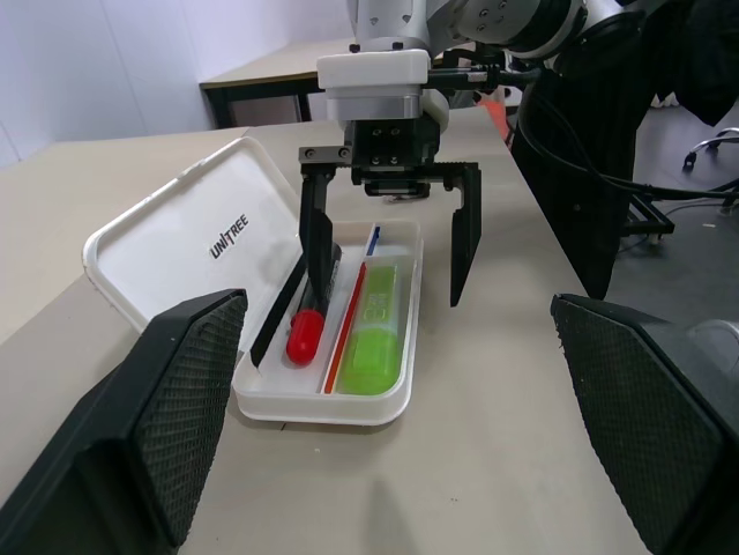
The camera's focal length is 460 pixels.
Depth to the point at [427, 167], please.
Answer: Roughly 254mm.
Distance from camera: which is greater, the point at [129, 256] or the point at [441, 28]?
Answer: The point at [441, 28].
Tell me the distance between the camera and the red marker at [306, 337].
Answer: Roughly 251mm.
The lime-green marker at [377, 337] — depth?
Answer: Roughly 242mm.
